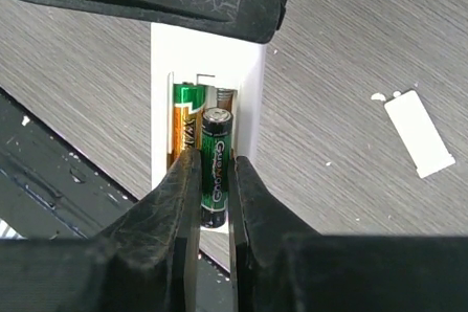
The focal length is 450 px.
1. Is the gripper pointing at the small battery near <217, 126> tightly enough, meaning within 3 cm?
yes
